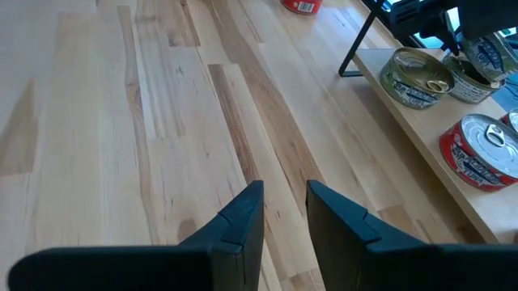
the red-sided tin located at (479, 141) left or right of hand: right
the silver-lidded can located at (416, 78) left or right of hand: right
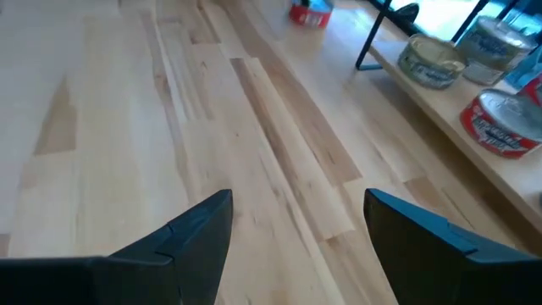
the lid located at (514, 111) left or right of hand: right
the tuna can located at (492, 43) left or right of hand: right
